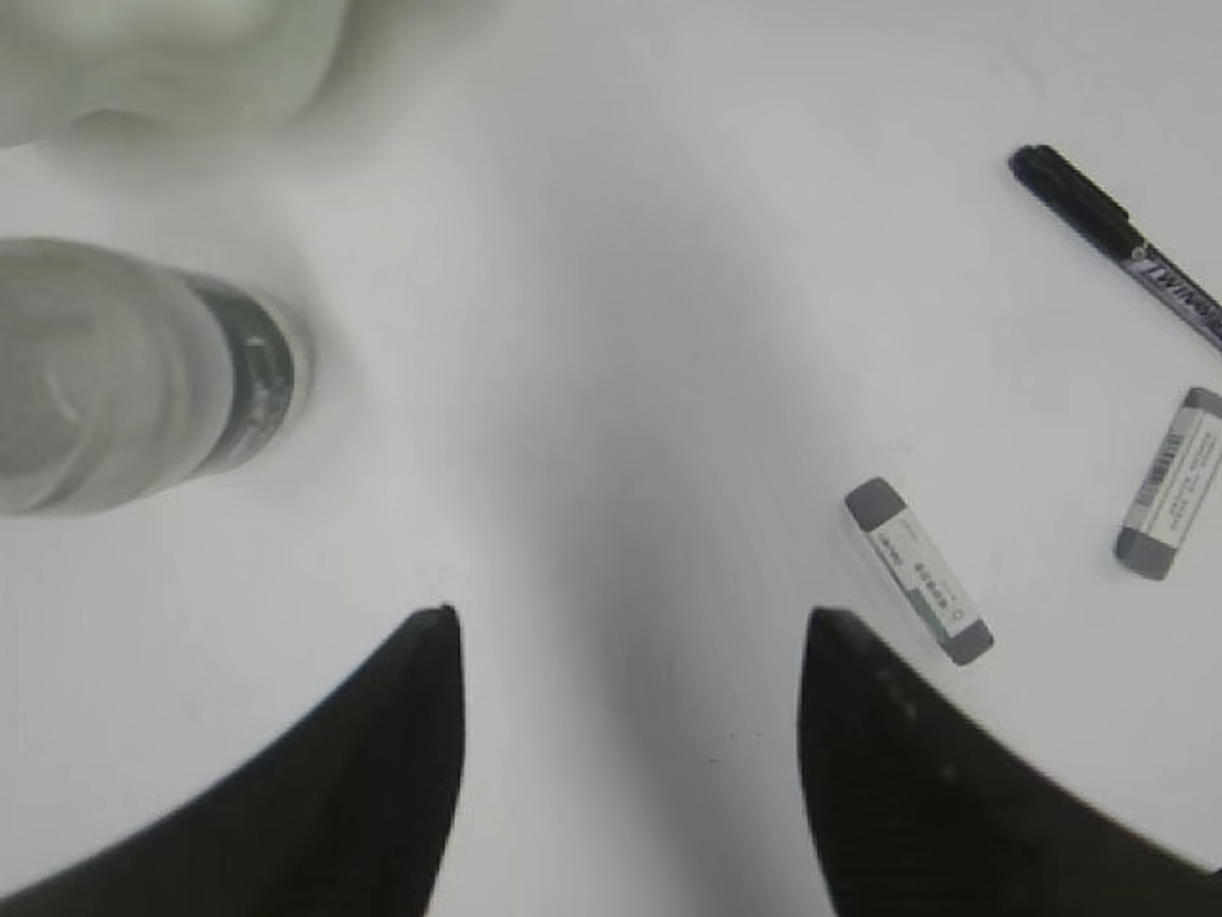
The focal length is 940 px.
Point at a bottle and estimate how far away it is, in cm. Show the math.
Pixel: (149, 377)
Endpoints: (155, 266), (155, 490)
Span in the image = 490 - 266 = 224 px
Real span ≈ 4.6 cm
Distance from the camera = focal length × real span / span in the image = 940 × 4.6 / 224 = 19.3 cm
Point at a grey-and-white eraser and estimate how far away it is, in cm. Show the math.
Pixel: (919, 568)
Endpoints: (863, 486), (976, 656)
Span in the image = √((976 - 863)² + (656 - 486)²) = 204 px
Real span ≈ 6.7 cm
Distance from the camera = focal length × real span / span in the image = 940 × 6.7 / 204 = 30.9 cm
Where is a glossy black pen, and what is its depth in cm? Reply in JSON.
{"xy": [1051, 176], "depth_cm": 29.9}
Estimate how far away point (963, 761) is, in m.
0.082
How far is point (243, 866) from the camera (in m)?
0.066
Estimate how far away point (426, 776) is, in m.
0.101
